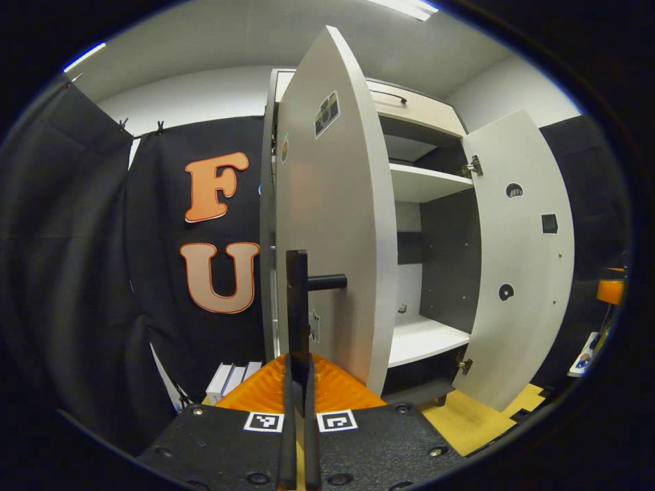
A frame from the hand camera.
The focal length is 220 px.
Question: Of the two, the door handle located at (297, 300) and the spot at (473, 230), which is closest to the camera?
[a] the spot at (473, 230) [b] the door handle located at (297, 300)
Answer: b

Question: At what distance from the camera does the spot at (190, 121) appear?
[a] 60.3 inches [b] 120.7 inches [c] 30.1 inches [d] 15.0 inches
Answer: c

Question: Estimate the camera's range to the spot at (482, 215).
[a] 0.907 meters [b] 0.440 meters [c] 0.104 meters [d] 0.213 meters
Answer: b

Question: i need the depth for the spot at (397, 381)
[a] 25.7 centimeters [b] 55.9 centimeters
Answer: b

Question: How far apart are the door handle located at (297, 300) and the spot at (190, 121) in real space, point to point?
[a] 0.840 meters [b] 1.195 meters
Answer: b

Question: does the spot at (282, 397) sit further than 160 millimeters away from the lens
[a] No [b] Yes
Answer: a

